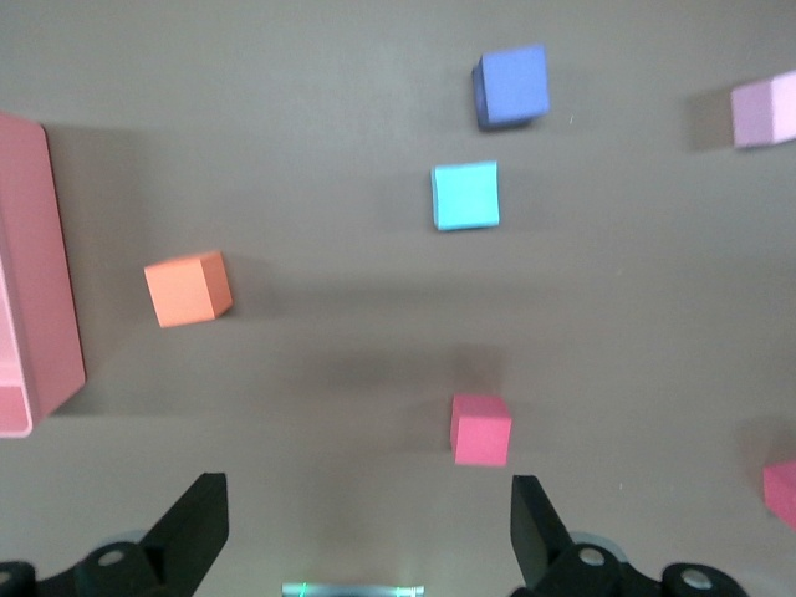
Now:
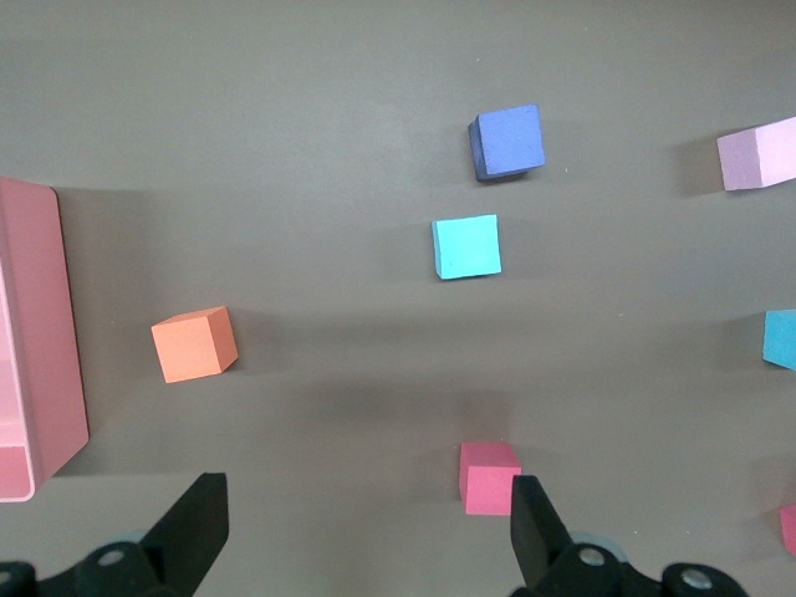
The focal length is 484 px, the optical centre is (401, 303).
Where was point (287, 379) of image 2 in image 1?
[282, 327]
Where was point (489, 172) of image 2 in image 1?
[491, 119]
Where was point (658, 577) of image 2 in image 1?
on the gripper
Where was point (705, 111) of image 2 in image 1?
[722, 59]
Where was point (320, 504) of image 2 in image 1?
[313, 450]
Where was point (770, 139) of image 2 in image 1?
[786, 92]
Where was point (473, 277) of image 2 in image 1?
[470, 229]
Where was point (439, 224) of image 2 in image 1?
[438, 173]
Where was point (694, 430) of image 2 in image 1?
[685, 390]
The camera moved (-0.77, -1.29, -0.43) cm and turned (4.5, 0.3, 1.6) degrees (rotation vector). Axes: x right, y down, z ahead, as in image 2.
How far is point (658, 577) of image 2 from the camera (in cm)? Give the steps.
Match in image 1: it moves with the camera, so can't triangulate
Estimated depth ≈ 59.1 cm
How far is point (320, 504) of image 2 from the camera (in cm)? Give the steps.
Match in image 1: (313, 450)
Lens distortion: small
Without the rotation = (313, 450) rotated by (-4.5, -0.3, -1.6) degrees = (313, 495)
Parallax in y = 495 - 504 = -9 px, too small to triangulate
Estimated depth ≈ 59.4 cm
